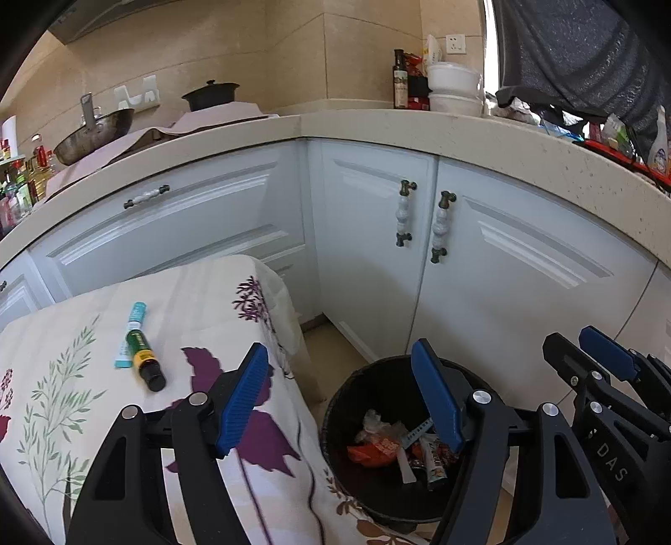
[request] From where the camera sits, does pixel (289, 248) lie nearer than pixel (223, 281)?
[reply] No
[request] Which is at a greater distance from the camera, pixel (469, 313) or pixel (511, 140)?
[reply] Pixel (469, 313)
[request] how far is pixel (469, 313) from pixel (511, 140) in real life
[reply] 11.0 inches
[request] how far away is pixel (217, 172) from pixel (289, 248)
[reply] 12.3 inches
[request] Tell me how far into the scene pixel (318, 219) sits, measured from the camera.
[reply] 28.0 inches
